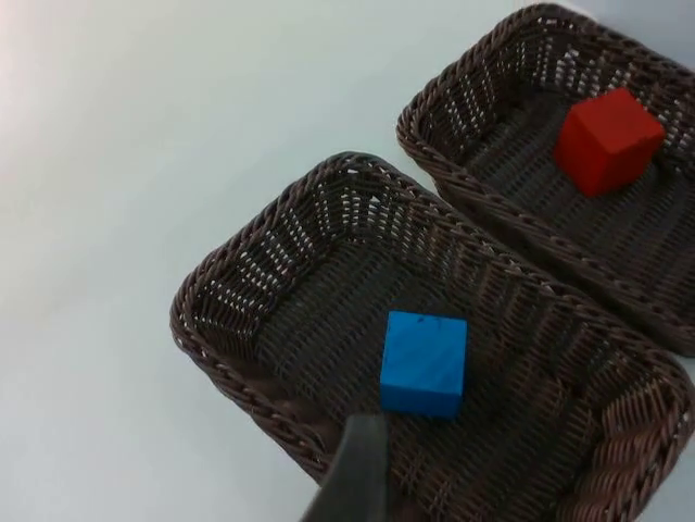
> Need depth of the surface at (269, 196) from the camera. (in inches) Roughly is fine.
21 in.
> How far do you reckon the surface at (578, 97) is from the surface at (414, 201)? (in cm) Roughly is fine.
Straight line: 19 cm.
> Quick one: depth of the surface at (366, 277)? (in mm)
Somewhere near 485 mm.
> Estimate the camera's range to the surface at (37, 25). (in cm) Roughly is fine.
66 cm from the camera.
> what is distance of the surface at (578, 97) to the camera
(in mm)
It's 543 mm away.
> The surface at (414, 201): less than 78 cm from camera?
Yes.
